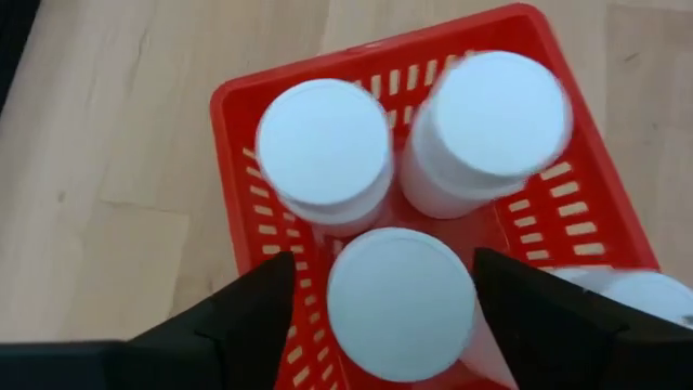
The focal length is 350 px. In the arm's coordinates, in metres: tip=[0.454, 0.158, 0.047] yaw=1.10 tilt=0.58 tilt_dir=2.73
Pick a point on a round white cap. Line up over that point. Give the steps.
Round white cap: at (401, 288)
Going straight down, the gripper lands at: (381, 260)
Error right in the image ≈ 0.003 m
Error up in the image ≈ -0.008 m
Image right, in the arm's axes = (cos(yaw), sin(yaw)) = (cos(1.10), sin(1.10)) = (0.454, 0.891)
Image up, in the arm's axes = (-sin(yaw), cos(yaw)) = (-0.891, 0.454)
Move = error right · image right + error up · image up = 0.003 · (0.454, 0.891) + (-0.008) · (-0.891, 0.454) = (0.008, -0.001) m
Target = tip + move = (0.454, 0.158) + (0.008, -0.001) = (0.462, 0.157) m
Length of the move = √(0.008² + (-0.001)²) = 0.008 m
Already lined up (within 0.02 m)? 0.008 < 0.02, so yes
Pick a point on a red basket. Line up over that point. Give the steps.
Red basket: at (564, 223)
Going straight down, the gripper lands at: (381, 260)
Error right in the image ≈ 0.062 m
Error up in the image ≈ 0.013 m
Image right, in the arm's axes = (cos(yaw), sin(yaw)) = (cos(1.10), sin(1.10)) = (0.454, 0.891)
Image up, in the arm's axes = (-sin(yaw), cos(yaw)) = (-0.891, 0.454)
Move = error right · image right + error up · image up = 0.062 · (0.454, 0.891) + 0.013 · (-0.891, 0.454) = (0.017, 0.061) m
Target = tip + move = (0.454, 0.158) + (0.017, 0.061) = (0.471, 0.219) m
Length of the move = √(0.017² + 0.061²) = 0.063 m
Already lined up (within 0.02 m)? 0.063 ≥ 0.02, so no
